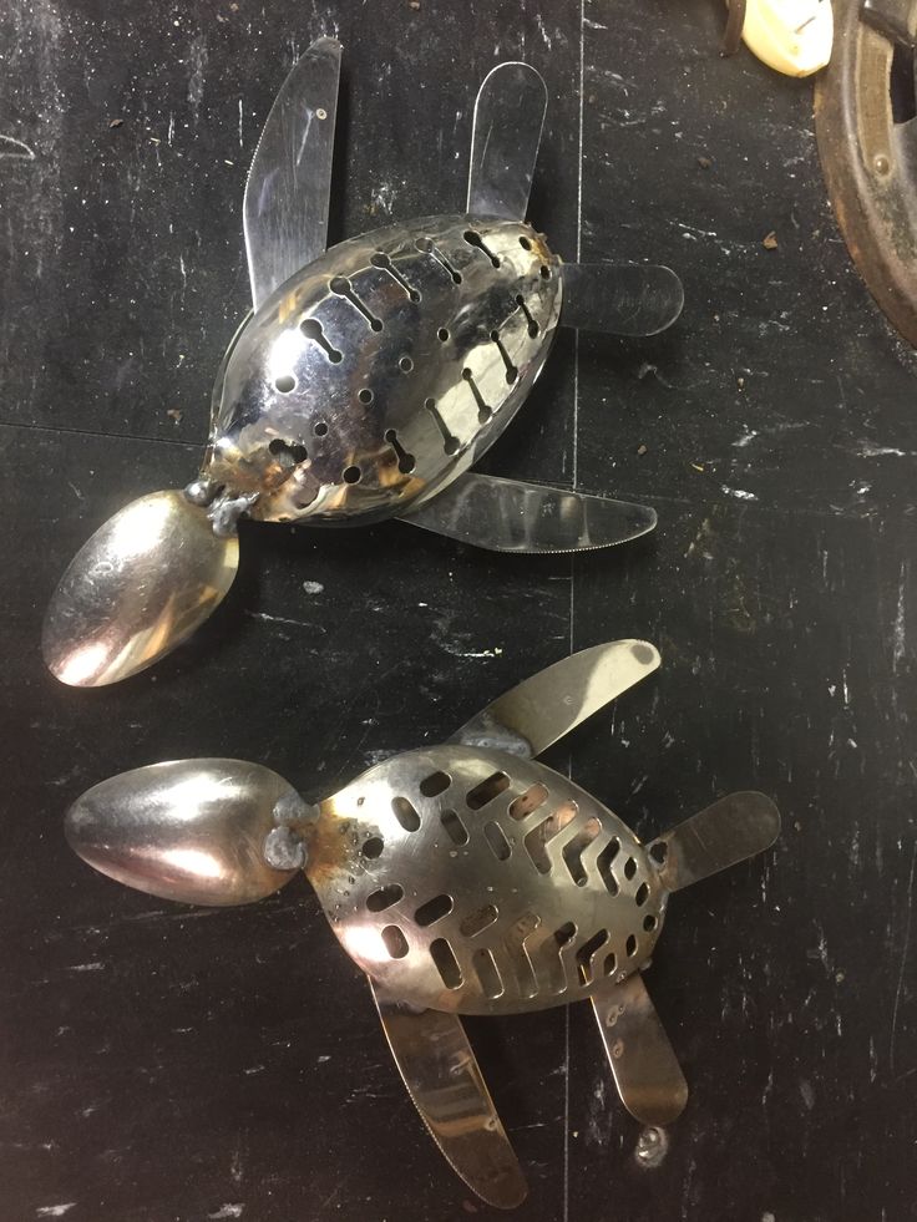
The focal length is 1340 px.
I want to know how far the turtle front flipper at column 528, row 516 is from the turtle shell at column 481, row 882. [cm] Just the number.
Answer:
10.4
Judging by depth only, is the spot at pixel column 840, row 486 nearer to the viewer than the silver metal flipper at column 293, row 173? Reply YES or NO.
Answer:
NO
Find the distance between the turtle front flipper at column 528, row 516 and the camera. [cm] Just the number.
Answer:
38.3
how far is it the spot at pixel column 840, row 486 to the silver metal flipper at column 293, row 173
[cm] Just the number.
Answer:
19.9
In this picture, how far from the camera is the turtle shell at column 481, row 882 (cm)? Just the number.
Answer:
34.9
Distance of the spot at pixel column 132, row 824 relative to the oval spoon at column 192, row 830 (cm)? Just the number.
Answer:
1.5
